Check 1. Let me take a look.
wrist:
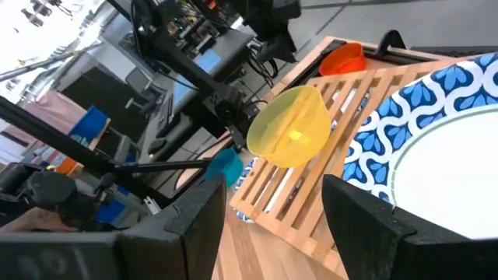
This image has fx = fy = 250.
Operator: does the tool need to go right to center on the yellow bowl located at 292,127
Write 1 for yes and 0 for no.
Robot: 1
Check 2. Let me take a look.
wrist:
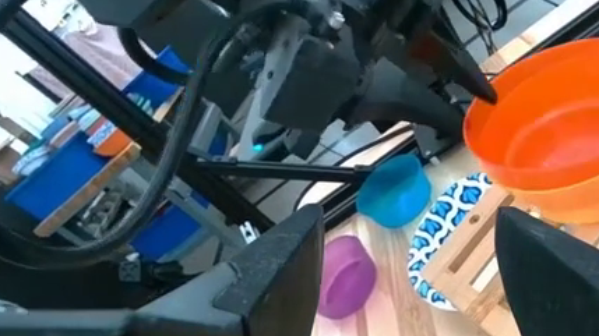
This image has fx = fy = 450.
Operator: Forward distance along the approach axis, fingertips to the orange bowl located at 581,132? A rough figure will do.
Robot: about 7 inches
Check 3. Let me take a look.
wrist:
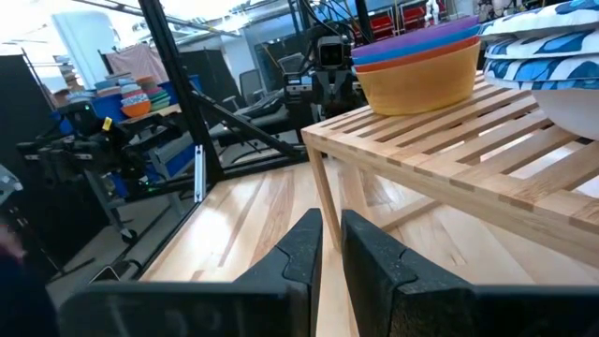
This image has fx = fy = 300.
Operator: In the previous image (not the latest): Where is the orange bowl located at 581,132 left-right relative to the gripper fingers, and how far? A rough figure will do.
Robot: right: 5 inches
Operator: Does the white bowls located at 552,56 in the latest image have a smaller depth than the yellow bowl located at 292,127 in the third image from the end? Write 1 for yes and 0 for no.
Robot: 1
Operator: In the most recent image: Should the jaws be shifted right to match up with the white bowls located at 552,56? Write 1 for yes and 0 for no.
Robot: 1
